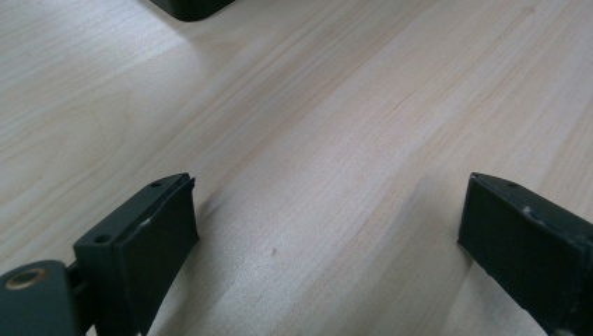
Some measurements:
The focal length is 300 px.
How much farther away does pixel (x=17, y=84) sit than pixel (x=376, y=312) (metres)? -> around 0.040 meters
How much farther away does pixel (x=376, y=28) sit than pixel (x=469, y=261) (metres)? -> around 0.049 meters
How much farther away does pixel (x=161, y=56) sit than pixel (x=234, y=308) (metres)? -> around 0.047 meters
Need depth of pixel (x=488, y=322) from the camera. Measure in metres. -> around 0.089 meters
